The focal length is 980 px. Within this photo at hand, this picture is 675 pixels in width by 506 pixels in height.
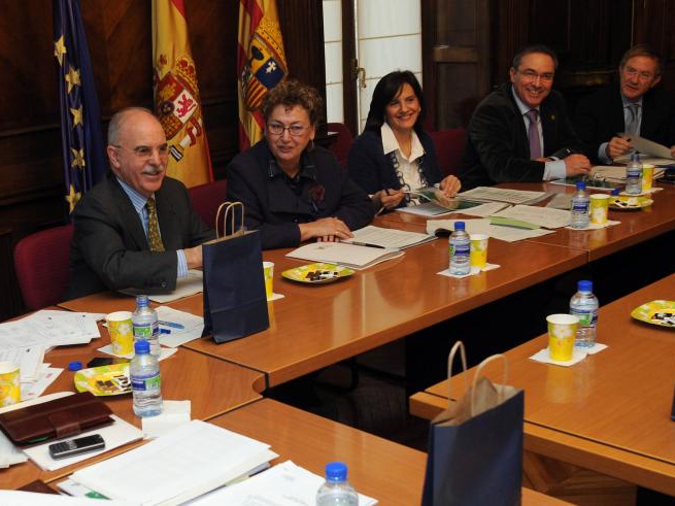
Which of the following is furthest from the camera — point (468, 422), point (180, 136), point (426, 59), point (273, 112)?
point (426, 59)

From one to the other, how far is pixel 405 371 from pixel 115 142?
1616 millimetres

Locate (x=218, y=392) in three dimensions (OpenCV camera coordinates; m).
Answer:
(-0.27, 0.31, 2.19)

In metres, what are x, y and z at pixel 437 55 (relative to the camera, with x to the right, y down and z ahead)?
(0.68, -1.34, 6.66)

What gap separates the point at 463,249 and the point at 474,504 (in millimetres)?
1652

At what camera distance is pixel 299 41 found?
17.4 ft

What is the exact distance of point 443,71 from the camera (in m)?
6.71

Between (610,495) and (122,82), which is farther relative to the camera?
(122,82)

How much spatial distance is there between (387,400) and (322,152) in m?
1.07

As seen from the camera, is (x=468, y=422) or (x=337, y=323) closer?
(x=468, y=422)

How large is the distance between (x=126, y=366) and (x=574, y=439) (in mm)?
1017

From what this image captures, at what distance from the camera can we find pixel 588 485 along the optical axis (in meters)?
2.24

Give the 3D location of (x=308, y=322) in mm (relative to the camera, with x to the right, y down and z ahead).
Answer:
(-79, 188, 2665)

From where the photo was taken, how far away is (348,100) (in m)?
6.33

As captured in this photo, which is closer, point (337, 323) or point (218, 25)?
point (337, 323)

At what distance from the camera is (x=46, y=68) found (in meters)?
4.29

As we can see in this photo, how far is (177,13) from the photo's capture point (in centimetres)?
453

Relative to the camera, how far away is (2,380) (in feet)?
6.89

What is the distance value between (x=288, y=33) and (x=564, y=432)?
372 cm

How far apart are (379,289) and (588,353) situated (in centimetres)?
76

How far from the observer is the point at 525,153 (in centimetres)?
471

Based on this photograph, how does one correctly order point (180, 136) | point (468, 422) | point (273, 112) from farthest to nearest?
1. point (180, 136)
2. point (273, 112)
3. point (468, 422)

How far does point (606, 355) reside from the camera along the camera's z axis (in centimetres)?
235
